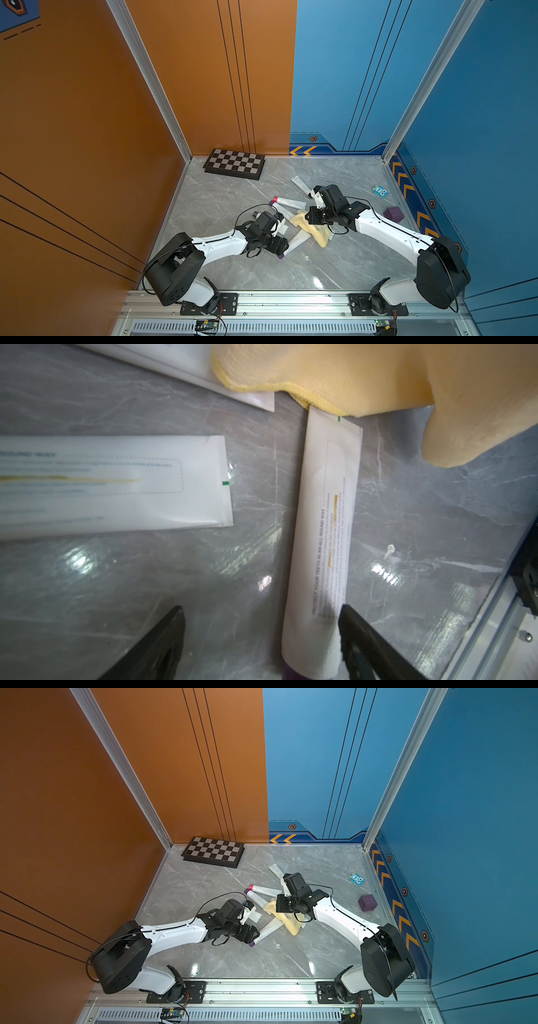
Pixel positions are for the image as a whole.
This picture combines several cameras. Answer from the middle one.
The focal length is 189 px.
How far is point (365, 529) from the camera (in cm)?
14.7
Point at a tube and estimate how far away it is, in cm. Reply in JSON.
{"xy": [322, 533], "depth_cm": 11.3}
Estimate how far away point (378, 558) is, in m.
0.150
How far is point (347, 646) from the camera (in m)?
0.087
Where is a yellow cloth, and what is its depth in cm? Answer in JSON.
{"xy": [378, 379], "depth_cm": 11.7}
